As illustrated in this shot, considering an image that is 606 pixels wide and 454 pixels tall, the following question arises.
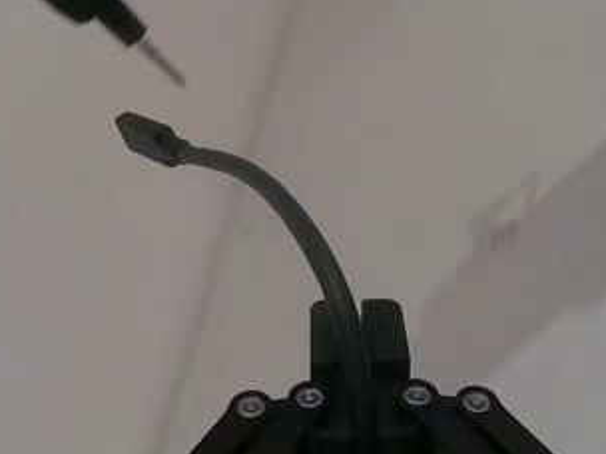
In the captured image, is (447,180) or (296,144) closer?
(447,180)

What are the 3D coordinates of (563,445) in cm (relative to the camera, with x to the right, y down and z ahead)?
(8.9, 7.5, 26.6)

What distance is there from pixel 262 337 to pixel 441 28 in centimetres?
25.8

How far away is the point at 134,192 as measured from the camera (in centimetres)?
67.7

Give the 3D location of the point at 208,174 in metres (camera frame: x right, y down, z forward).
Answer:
(-0.088, -0.050, 0.739)

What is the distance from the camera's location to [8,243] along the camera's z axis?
583mm

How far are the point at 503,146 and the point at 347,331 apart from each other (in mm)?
275

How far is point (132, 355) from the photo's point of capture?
1.979 feet

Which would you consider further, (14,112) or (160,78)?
(160,78)

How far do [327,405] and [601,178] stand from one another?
22.8 centimetres

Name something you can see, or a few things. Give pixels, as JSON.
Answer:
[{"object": "plug", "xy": [148, 134]}]

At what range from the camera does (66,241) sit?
2.016 ft

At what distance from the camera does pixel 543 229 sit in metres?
0.343

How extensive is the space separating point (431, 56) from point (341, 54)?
159mm

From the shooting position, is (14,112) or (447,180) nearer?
(447,180)

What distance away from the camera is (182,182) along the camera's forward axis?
0.716 m

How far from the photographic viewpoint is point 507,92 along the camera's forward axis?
0.442m

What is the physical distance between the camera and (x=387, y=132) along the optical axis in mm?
528
